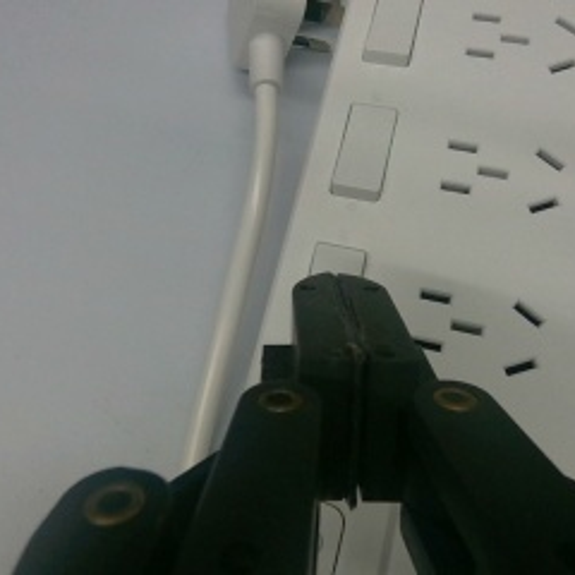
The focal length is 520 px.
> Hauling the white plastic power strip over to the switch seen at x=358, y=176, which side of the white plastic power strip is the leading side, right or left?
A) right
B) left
B
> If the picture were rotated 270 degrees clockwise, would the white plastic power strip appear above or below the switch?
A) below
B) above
B
